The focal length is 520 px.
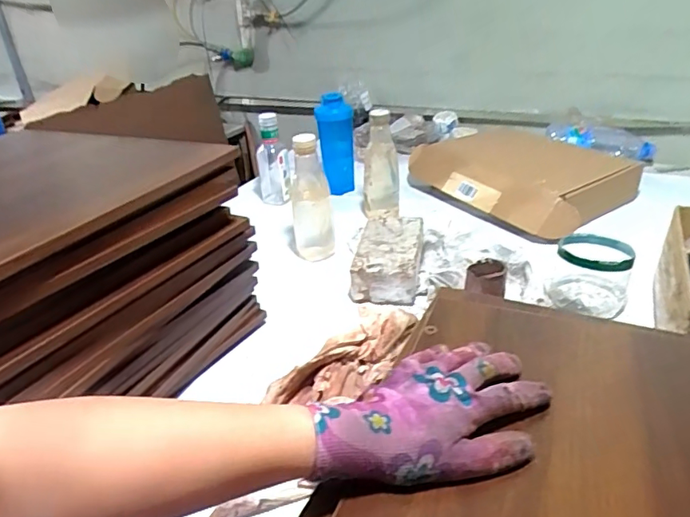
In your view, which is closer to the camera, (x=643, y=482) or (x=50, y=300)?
(x=643, y=482)

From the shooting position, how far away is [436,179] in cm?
126.8

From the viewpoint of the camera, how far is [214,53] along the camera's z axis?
7.864 ft

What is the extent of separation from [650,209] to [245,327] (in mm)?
953

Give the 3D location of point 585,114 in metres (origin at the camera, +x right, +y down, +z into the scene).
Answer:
(0.636, -0.381, 1.362)

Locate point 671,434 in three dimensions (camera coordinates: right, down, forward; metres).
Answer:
(0.237, 0.128, 0.375)

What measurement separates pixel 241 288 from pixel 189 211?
0.201m

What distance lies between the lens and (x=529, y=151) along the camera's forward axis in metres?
1.233

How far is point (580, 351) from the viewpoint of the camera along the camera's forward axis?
1.527 feet

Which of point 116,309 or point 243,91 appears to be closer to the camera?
point 116,309

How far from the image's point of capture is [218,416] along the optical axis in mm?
324

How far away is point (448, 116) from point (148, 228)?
1.158 meters

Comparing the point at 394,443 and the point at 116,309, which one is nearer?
the point at 394,443

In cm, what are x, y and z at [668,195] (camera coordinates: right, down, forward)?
(74.8, -14.5, 119.4)

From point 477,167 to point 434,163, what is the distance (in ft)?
0.334

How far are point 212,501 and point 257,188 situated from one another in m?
1.248

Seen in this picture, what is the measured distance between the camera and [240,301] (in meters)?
0.759

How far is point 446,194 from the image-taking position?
3.952 ft

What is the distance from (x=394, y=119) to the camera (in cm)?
160.6

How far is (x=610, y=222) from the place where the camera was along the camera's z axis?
1.145 meters

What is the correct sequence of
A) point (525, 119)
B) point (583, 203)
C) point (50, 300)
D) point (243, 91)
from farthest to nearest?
point (243, 91), point (525, 119), point (583, 203), point (50, 300)

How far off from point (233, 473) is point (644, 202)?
1.170 meters

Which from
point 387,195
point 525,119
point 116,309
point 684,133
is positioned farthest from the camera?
point 525,119
